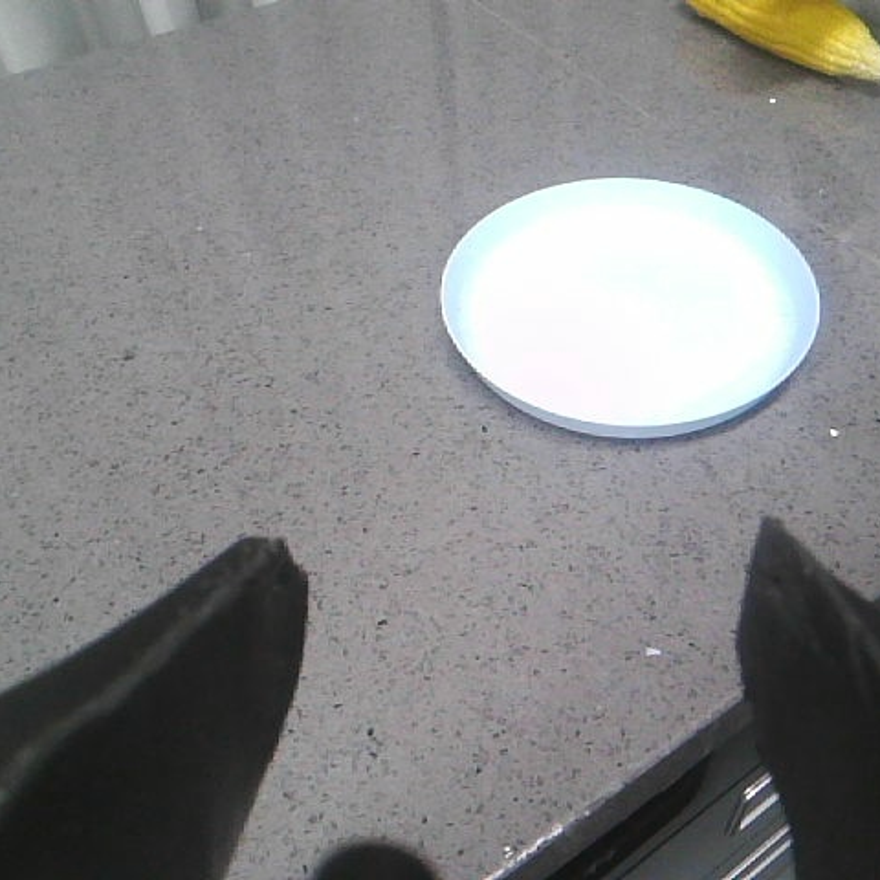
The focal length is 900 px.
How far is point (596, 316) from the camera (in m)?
0.44
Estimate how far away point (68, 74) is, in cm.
64.5
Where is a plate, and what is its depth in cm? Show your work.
Location: (626, 307)
Edge pixels: (442, 308), (818, 308)
Size in pixels = 818 - 442 = 376 px
True size ~ 17.8 cm
Distance = focal length * true size / size in pixels = 900 * 17.8 / 376 = 42.6 cm
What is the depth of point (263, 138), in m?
0.58
